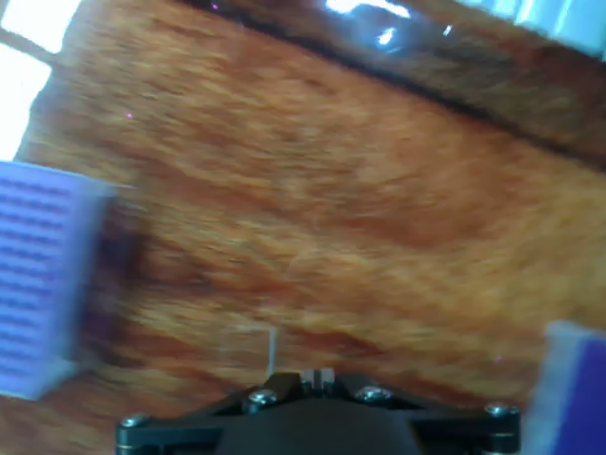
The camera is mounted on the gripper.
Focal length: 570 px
Give me the direct distance from the spot at pixel <500, 250> to the spot at pixel <106, 199>.
a: 9.7 inches
b: 5.2 inches
c: 2.7 inches
d: 18.3 inches
a
What's the z-distance of the spot at pixel <500, 250> from the camera?
a: 13.6 inches
b: 7.1 inches
a
What's the distance to the spot at pixel <72, 211> from the camera position?
a: 19.0 inches
b: 12.8 inches
c: 28.3 inches
d: 8.6 inches
b
